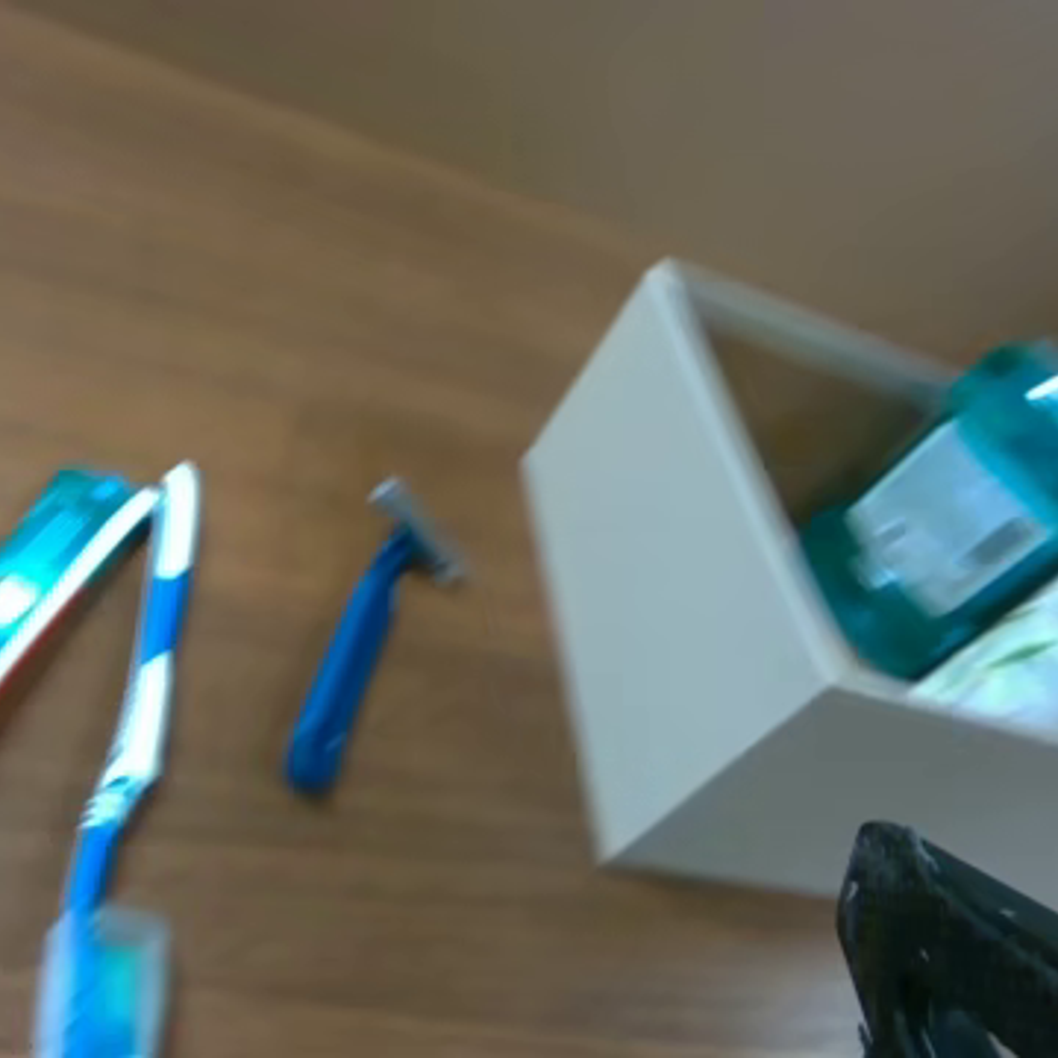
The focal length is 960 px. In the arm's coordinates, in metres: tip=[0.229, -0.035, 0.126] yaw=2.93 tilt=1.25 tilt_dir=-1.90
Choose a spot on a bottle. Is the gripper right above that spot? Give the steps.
Bottle: at (1044, 456)
Where the gripper would land: below the image
Offset right in the image ≈ 0.270 m
Offset up in the image ≈ 0.222 m
Image right, in the arm's axes = (cos(yaw), sin(yaw)) = (cos(2.93), sin(2.93)) = (-0.978, 0.210)
Image up, in the arm's axes = (-sin(yaw), cos(yaw)) = (-0.210, -0.978)
Move = offset right * image right + offset up * image up = 0.270 * (-0.978, 0.210) + 0.222 * (-0.210, -0.978) = (-0.311, -0.160) m
New position = tip + move = (0.229, -0.035) + (-0.311, -0.160) = (-0.082, -0.195) m
Length of the move = sqrt((-0.311)^2 + (-0.160)^2) = 0.350 m
Lined up (within 0.02 m)? 0.350 >= 0.02, so no
